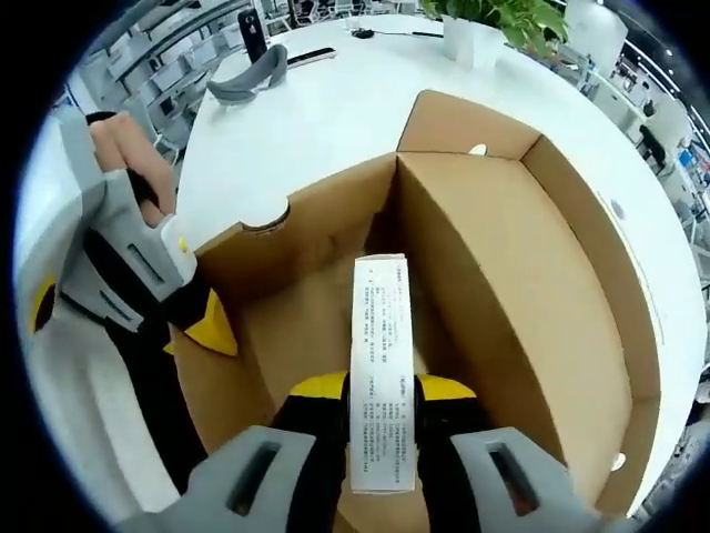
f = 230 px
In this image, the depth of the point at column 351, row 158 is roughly 23.4 cm.
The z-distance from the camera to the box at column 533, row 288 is 9.2 cm.
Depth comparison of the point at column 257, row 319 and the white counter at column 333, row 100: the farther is the white counter at column 333, row 100.
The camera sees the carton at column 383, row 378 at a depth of 9.4 cm.
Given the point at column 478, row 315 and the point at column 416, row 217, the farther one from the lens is the point at column 416, row 217.
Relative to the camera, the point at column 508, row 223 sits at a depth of 11.0 cm.
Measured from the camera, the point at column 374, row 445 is 7.5 cm away.
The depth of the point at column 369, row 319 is 10.6 cm.
